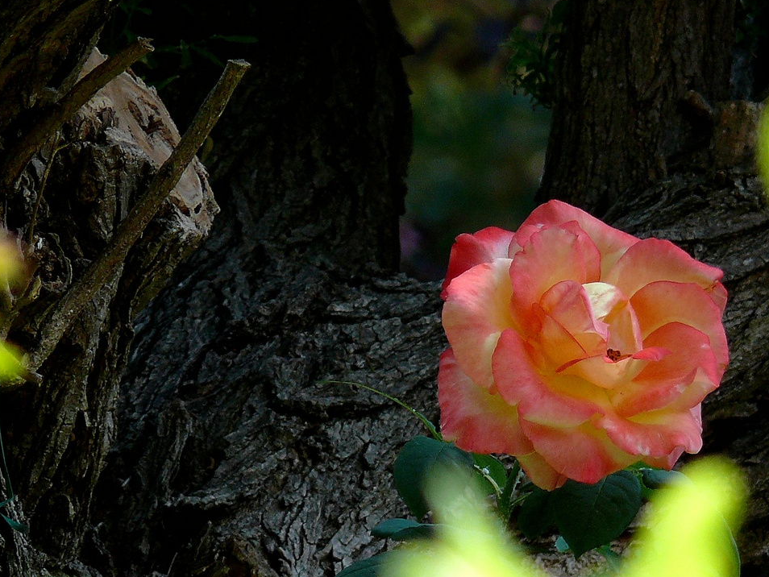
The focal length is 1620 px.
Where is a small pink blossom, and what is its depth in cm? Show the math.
Position in the image: (577, 346)
Edges: (445, 330), (726, 363)
Size in pixels = √((726 - 445)² + (363 - 330)²) = 283 px
Actual size ≈ 10.3 cm
Distance from the camera = focal length · actual size / size in pixels = 1620 · 10.3 / 283 = 59.0 cm
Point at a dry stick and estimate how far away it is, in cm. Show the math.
Position in the image: (138, 218)
Edges: (29, 367), (246, 64)
Size in pixels = √((246 - 29)² + (367 - 64)²) = 373 px
Actual size ≈ 17.5 cm
Distance from the camera = focal length · actual size / size in pixels = 1620 · 17.5 / 373 = 76.0 cm
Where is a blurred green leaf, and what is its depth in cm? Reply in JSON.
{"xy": [679, 566], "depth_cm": 29.2}
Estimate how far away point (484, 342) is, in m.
0.592
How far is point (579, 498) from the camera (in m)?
0.647
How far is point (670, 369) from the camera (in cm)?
59.3
